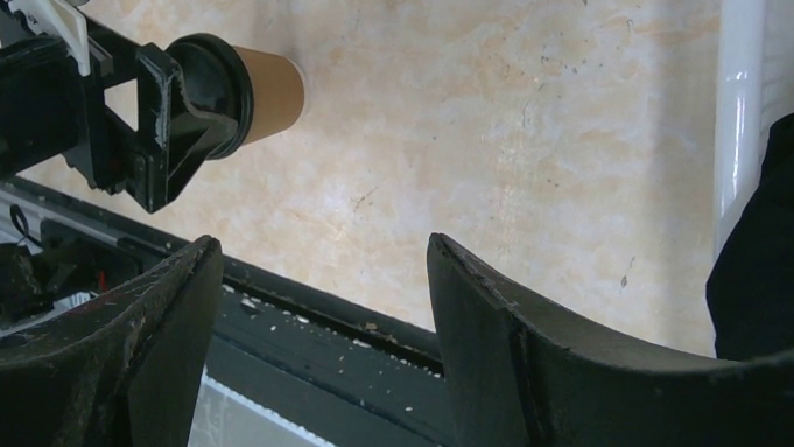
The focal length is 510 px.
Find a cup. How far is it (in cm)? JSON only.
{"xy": [269, 96], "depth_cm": 36.6}
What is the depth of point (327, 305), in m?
0.46
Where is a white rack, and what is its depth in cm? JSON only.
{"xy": [764, 65], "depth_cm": 19.5}
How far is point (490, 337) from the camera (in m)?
0.09
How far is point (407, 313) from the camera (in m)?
0.42
